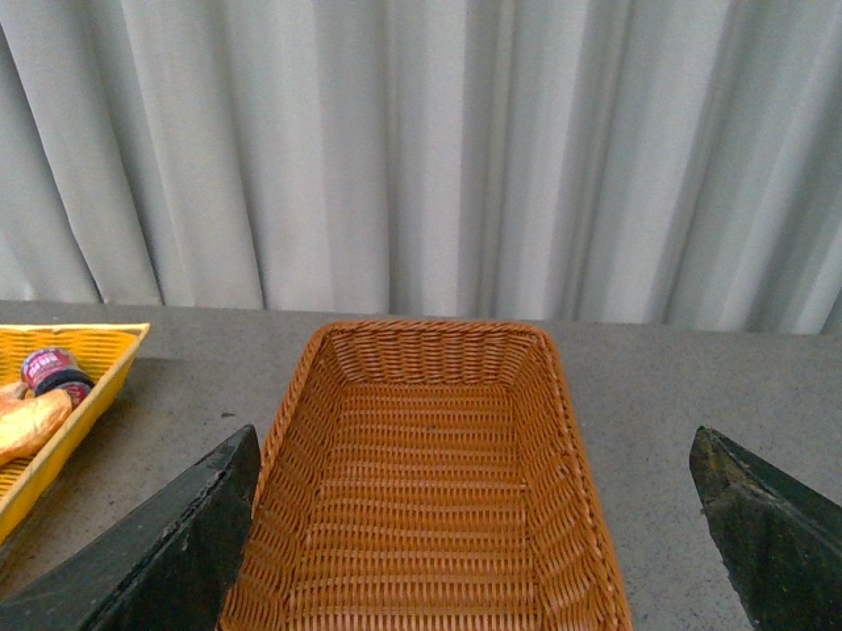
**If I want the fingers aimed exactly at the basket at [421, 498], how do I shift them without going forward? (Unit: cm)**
Correction is 0.9 centimeters to the left and 26.6 centimeters down.

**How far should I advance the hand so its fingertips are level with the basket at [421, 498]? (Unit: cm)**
The basket at [421, 498]: 21.9 centimeters.

